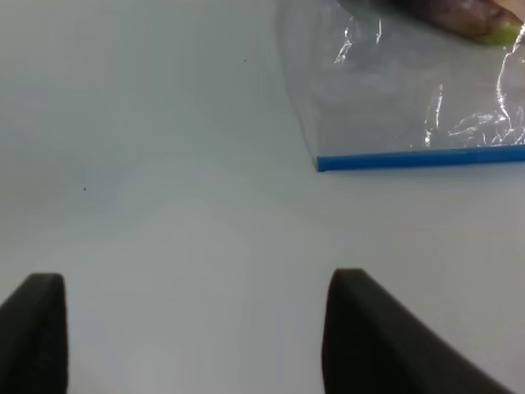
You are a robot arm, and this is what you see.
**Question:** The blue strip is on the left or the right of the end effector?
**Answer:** right

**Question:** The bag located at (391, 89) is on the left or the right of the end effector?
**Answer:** right

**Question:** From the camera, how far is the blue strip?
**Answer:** 39.6 centimetres from the camera.

